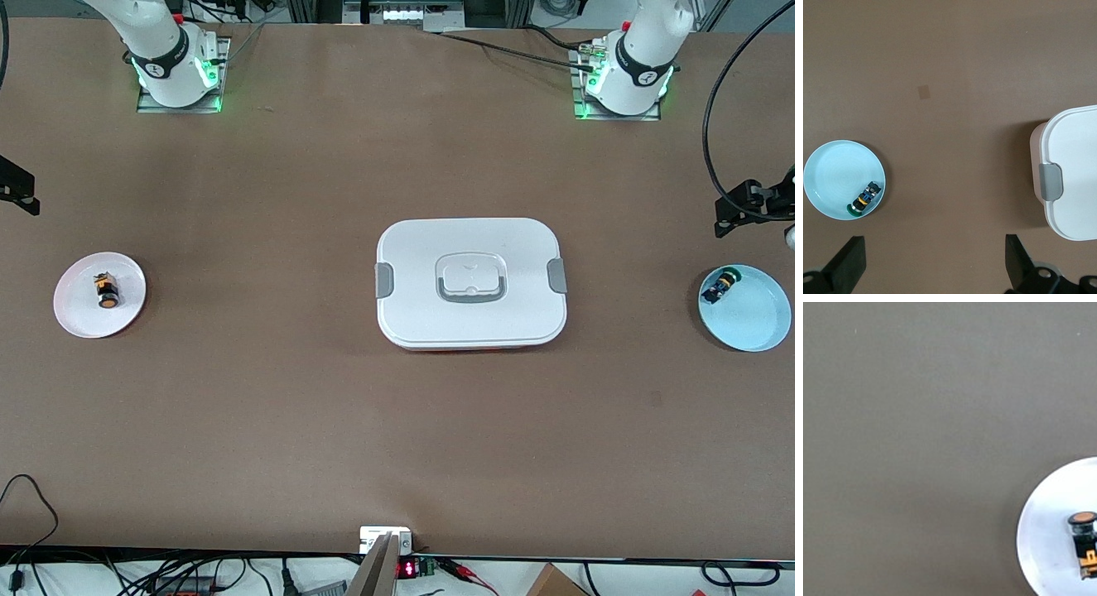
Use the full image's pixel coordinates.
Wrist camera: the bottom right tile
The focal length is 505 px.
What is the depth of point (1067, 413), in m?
0.552
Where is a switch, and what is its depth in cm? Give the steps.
Position in the image: (1088, 544)
Edges: (1082, 511), (1091, 577)
Size in the image = √((1091 - 1082)² + (577 - 511)²) = 67 px
Physical size ≈ 7.2 cm
Depth = focal length × physical size / size in the image = 505 × 7.2 / 67 = 54.3 cm
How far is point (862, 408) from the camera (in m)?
0.558
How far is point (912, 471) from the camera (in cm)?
56.6
